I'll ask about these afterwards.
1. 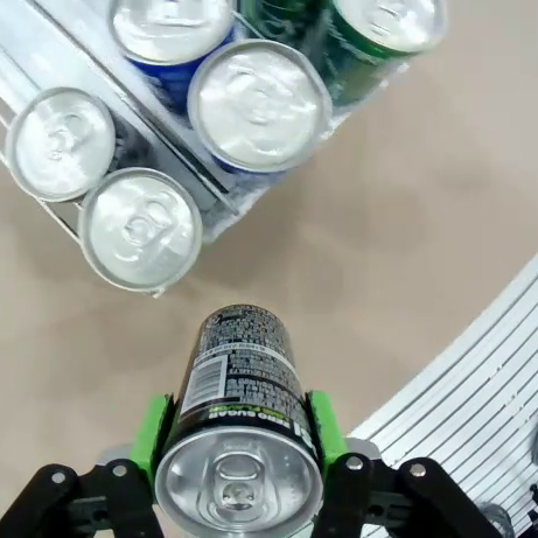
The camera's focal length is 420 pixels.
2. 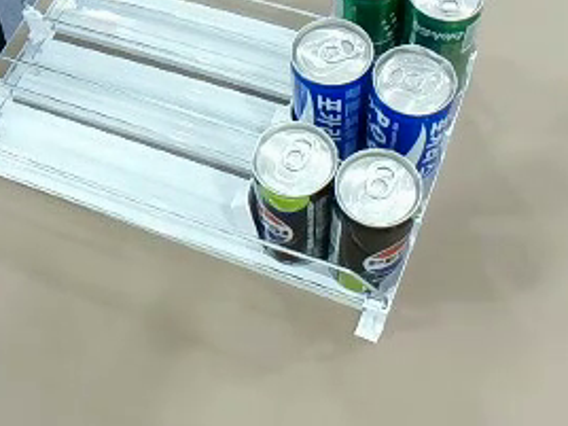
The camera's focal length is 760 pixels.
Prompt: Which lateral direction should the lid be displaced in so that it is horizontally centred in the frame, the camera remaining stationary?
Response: left

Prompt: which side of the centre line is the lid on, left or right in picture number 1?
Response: left

